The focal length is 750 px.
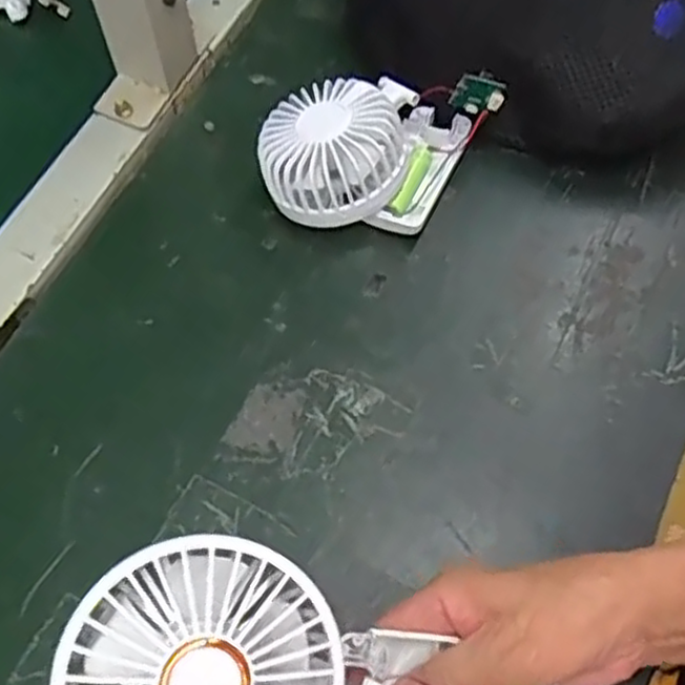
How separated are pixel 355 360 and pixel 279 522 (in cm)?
10.2

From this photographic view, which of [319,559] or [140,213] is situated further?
[140,213]

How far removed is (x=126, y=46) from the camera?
49.5 cm

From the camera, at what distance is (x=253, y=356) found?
432 mm

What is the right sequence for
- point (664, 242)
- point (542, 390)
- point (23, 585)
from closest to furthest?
point (23, 585) → point (542, 390) → point (664, 242)

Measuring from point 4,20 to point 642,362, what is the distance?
0.49 meters

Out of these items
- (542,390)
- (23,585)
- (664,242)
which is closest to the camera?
(23,585)

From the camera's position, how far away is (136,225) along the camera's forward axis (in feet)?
1.57

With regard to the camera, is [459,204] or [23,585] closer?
[23,585]

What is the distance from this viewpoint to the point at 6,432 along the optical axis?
40.9 centimetres

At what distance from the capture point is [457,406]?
1.349ft

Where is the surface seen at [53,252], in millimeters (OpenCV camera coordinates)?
(-172, -52, 458)

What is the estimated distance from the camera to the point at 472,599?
0.29 metres

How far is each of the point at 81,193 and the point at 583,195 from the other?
12.36 inches

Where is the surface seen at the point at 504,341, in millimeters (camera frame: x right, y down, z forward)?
(94, 0, 431)

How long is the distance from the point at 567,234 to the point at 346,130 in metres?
0.15

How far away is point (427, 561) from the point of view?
368 millimetres

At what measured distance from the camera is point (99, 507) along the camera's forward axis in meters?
0.39

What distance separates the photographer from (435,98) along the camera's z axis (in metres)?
0.49

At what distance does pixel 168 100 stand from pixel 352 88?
0.431 ft

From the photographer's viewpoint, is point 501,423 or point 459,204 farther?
point 459,204

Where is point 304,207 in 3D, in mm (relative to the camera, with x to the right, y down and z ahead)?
(-22, -78, 448)

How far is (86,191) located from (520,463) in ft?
1.02
